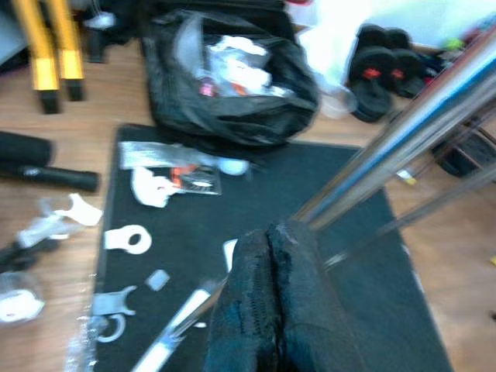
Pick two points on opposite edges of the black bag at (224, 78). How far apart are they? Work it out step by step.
Physical size ≈ 45.2 cm
Endpoints: (148, 80), (312, 77)
Size in pixels = √((312 - 148)² + (80 - 77)²) = 164 px
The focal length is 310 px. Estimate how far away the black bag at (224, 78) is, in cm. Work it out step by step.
Distance = focal length · physical size / size in pixels = 310 · 45.2 / 164 = 85.4 cm
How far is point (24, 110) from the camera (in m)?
0.840
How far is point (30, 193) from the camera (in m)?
0.733
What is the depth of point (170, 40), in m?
0.773
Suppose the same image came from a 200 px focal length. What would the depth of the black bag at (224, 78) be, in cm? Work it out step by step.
Distance = focal length · physical size / size in pixels = 200 · 45.2 / 164 = 55.1 cm
